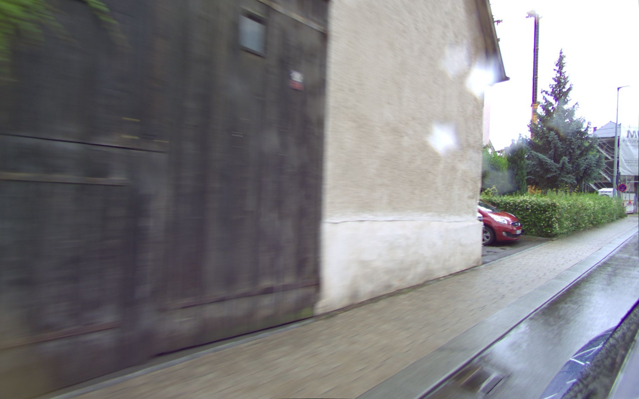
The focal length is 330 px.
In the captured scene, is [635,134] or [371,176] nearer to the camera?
[371,176]

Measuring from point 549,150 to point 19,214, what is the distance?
29.8 metres

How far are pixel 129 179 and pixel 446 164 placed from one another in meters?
5.15

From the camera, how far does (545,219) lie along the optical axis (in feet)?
37.1

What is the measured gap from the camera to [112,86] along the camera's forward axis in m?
2.58

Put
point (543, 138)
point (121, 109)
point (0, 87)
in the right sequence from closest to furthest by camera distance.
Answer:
1. point (0, 87)
2. point (121, 109)
3. point (543, 138)

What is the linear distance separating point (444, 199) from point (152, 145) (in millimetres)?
4922

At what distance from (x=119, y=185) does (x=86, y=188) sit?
0.73 feet

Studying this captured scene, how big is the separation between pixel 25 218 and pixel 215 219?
4.53 ft

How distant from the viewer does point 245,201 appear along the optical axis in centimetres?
341

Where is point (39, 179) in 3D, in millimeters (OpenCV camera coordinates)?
(-1934, -109, 2318)

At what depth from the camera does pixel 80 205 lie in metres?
2.50

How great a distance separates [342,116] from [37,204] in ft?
10.6

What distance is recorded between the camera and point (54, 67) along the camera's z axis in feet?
7.81

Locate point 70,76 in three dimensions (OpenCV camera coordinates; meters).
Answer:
(-1.80, -0.84, 2.42)

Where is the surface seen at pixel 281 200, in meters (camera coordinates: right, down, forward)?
(-0.37, 0.05, 3.66)

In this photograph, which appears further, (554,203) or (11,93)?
(554,203)

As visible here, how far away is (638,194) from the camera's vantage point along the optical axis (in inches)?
1264

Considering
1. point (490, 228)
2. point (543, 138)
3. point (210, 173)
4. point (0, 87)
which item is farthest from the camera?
point (543, 138)

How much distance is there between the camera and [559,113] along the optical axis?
2306 cm

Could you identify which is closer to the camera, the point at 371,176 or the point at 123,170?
the point at 123,170

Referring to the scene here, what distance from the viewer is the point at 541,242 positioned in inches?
405

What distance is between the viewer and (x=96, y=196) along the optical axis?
2558mm
